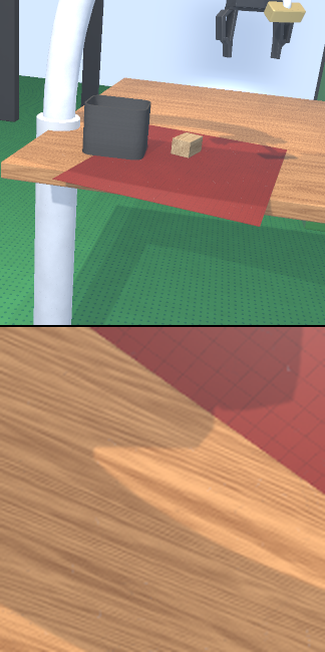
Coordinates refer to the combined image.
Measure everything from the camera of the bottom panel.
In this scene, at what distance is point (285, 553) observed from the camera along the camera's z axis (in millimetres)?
343

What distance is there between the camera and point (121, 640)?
15.06 inches

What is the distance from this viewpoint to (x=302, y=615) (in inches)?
14.35

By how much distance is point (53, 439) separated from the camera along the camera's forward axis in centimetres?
31.3
